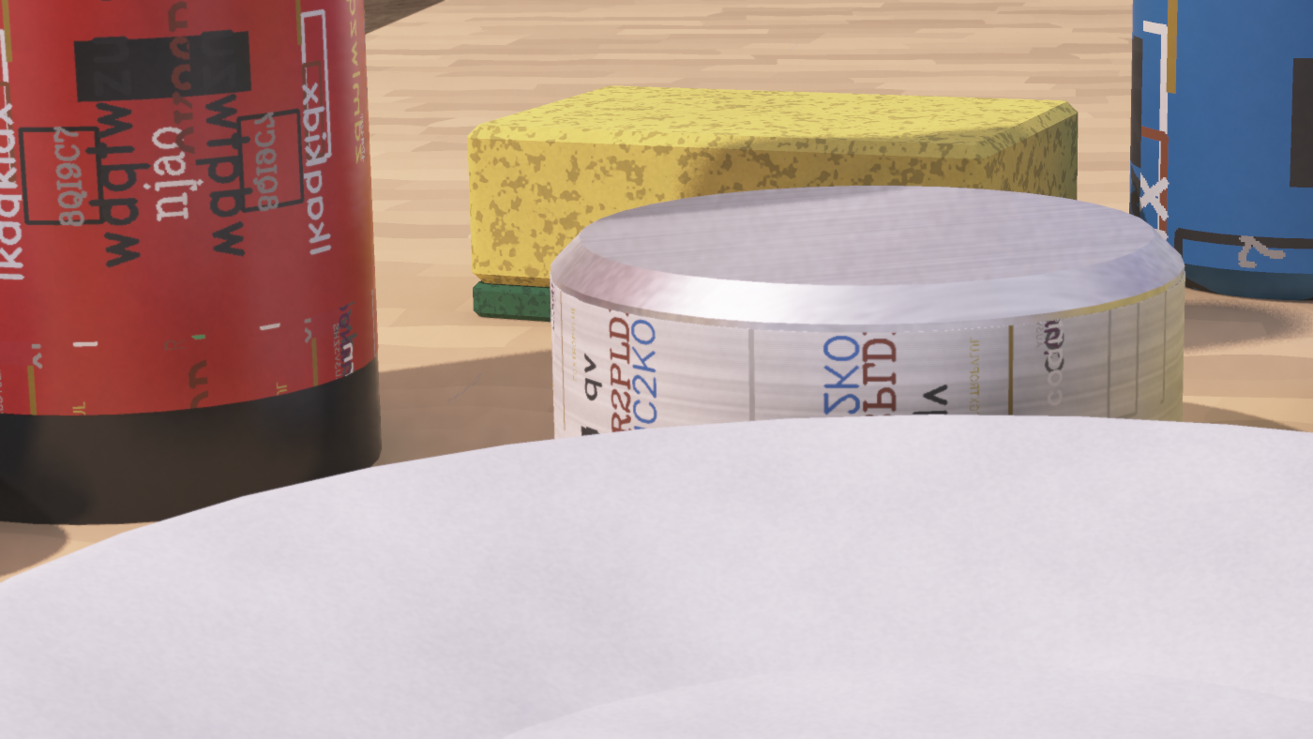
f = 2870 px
1. what is the distance from camera to the spot at (719, 188) minus the distance to the can @ (865, 309)
Roughly 13.8 cm farther from the camera.
2. Determine whether the spot at (298, 410) is located at a distance greater than 30 cm from the camera.
Yes
3. Straight-line distance, the can @ (865, 309) to the spot at (1065, 733)?
Roughly 7.8 cm.
4. Can you tell how far the spot at (723, 7) is from the camera?
It's about 105.8 cm away.
